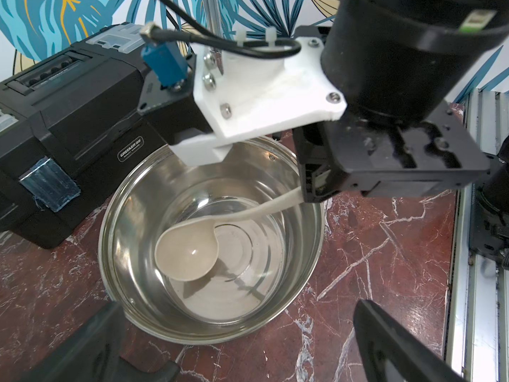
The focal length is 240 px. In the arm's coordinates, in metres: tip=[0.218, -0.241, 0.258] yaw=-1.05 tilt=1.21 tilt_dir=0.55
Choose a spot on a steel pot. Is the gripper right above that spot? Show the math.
Steel pot: pixel (122, 220)
Spot straight below the gripper: (256, 374)
Offset right in the picture ≈ -0.161 m
Offset up in the picture ≈ 0.139 m
Picture right, in the arm's axes = (cos(yaw), sin(yaw)) = (cos(-1.05), sin(-1.05)) = (0.498, -0.867)
Picture up, in the arm's axes = (-sin(yaw), cos(yaw)) = (0.867, 0.498)
Move = offset right × picture right + offset up × picture up = -0.161 × (0.498, -0.867) + 0.139 × (0.867, 0.498) = (0.040, 0.209) m
New position = tip + move = (0.218, -0.241) + (0.040, 0.209) = (0.258, -0.032) m
Length of the move = √(0.040² + 0.209²) = 0.213 m
Lined up (within 0.02 m)? 0.213 ≥ 0.02, so no
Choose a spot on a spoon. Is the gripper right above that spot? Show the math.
Spoon: pixel (187, 254)
Spot straight below the gripper: (256, 374)
Offset right in the picture ≈ -0.088 m
Offset up in the picture ≈ 0.121 m
Picture right, in the arm's axes = (cos(yaw), sin(yaw)) = (cos(-1.05), sin(-1.05)) = (0.498, -0.867)
Picture up, in the arm's axes = (-sin(yaw), cos(yaw)) = (0.867, 0.498)
Move = offset right × picture right + offset up × picture up = -0.088 × (0.498, -0.867) + 0.121 × (0.867, 0.498) = (0.061, 0.137) m
New position = tip + move = (0.218, -0.241) + (0.061, 0.137) = (0.279, -0.104) m
Length of the move = √(0.061² + 0.137²) = 0.150 m
Lined up (within 0.02 m)? 0.150 ≥ 0.02, so no
